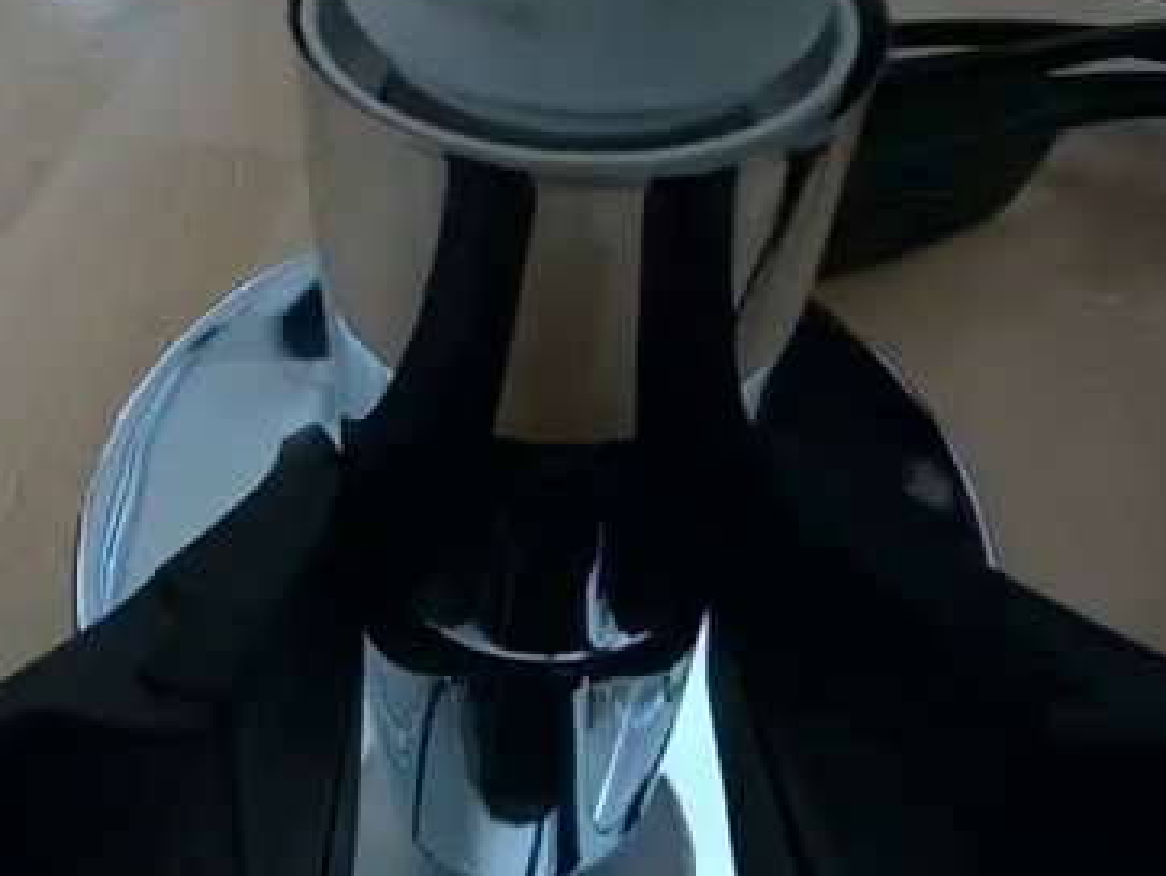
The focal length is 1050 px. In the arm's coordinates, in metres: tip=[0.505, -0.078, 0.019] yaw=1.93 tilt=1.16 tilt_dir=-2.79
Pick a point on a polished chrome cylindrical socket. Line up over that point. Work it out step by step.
Polished chrome cylindrical socket: pixel (574, 465)
Going straight down, the gripper lands at: (527, 605)
Gap right in the image ≈ 0.000 m
Gap up in the image ≈ -0.016 m (as if seen from straight overhead; perspective puts the point's pixel above the landing spot)
Image right, in the arm's axes = (cos(yaw), sin(yaw)) = (cos(1.93), sin(1.93)) = (-0.352, 0.936)
Image up, in the arm's axes = (-sin(yaw), cos(yaw)) = (-0.936, -0.352)
Move = gap right · image right + gap up · image up = 0.000 · (-0.352, 0.936) + (-0.016) · (-0.936, -0.352) = (0.015, 0.006) m
Goal = tip + move = (0.505, -0.078) + (0.015, 0.006) = (0.520, -0.072) m
Distance to move = √(0.015² + 0.006²) = 0.016 m
Lined up before moving (within 0.02 m)? 0.016 < 0.02, so yes
